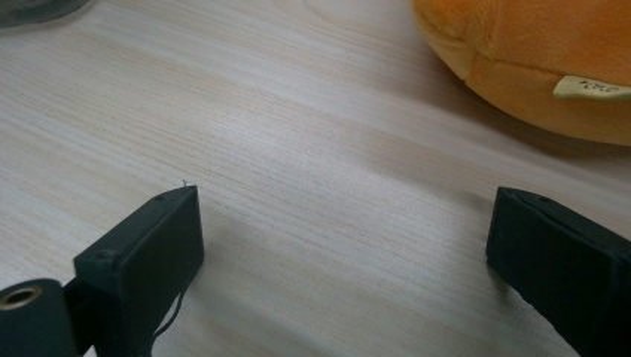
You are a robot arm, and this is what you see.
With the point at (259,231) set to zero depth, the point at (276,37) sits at 0.042 m.
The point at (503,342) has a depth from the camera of 0.090 m.
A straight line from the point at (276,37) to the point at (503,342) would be 0.143 m long.
